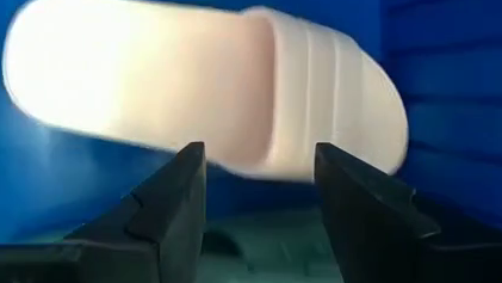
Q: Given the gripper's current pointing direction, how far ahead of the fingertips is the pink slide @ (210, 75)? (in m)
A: 0.117 m
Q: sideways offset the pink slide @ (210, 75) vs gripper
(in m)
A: left by 0.024 m
